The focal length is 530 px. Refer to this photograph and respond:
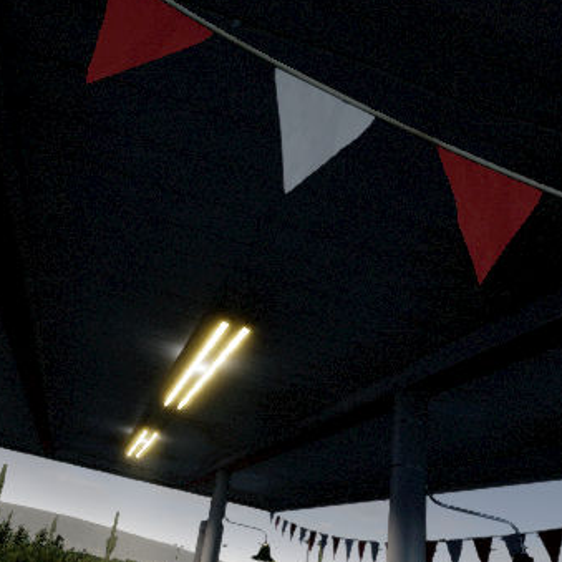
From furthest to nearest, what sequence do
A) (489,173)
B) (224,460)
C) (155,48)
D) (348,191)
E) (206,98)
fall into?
(224,460) > (348,191) > (206,98) > (489,173) > (155,48)

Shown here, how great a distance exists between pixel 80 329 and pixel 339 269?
115 inches

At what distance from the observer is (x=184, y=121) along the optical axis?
2.63m

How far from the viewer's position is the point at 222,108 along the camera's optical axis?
254cm

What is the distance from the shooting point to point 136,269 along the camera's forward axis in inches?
156

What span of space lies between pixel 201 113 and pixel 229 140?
21cm

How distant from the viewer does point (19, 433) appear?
11.4m

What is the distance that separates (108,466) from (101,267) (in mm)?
10285

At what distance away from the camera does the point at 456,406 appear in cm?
563

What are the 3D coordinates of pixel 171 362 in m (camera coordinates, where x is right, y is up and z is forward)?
(-1.21, -0.90, 5.66)

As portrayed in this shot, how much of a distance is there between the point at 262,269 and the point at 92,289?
1598mm

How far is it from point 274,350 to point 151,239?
1.89 meters

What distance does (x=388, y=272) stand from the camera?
3.62m

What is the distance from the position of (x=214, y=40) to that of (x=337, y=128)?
1054 millimetres

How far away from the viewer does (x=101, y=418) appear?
863 centimetres

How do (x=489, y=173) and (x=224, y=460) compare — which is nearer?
(x=489, y=173)

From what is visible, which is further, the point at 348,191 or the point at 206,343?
the point at 206,343

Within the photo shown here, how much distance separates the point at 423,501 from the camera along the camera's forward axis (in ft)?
14.3

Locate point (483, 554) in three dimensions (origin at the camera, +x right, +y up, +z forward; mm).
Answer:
(2345, -3269, 6570)

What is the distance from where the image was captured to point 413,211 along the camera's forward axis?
3.06 m

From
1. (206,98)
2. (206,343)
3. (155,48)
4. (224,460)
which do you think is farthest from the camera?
(224,460)

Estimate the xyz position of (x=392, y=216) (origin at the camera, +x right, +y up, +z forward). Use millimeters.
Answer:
(584, 342, 3118)
